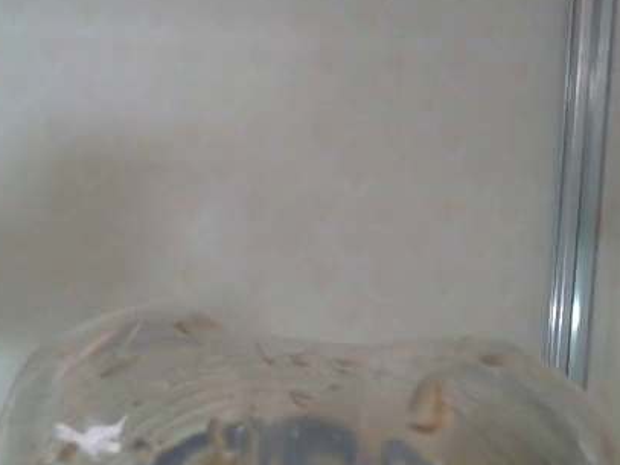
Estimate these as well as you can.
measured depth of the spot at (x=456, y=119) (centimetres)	60.3
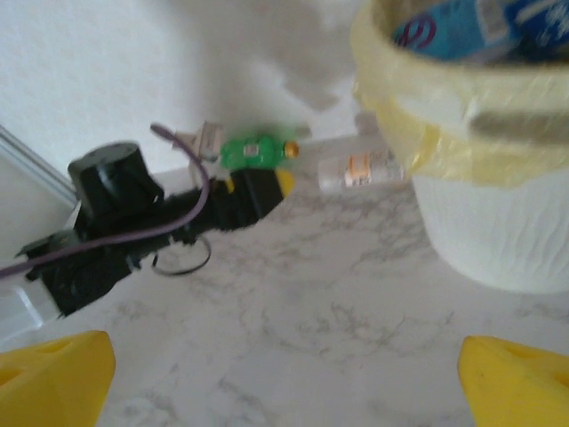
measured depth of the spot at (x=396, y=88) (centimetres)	24.3
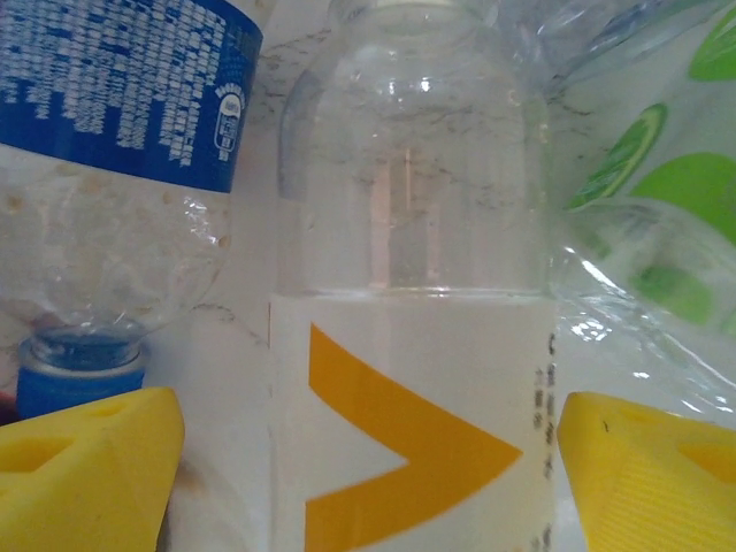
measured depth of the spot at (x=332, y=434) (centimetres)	8.1
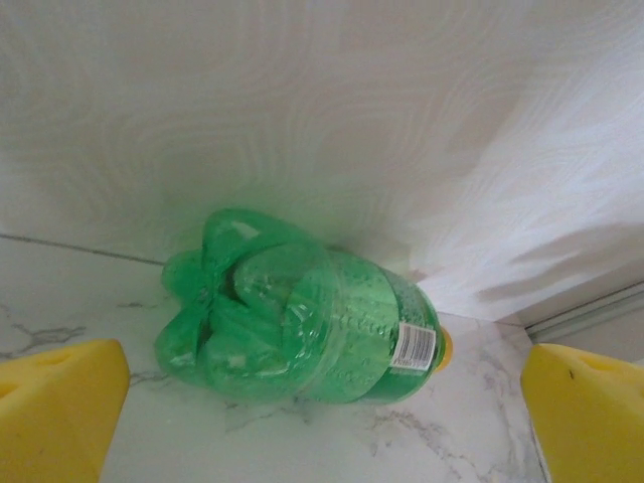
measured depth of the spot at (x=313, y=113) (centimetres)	10.8
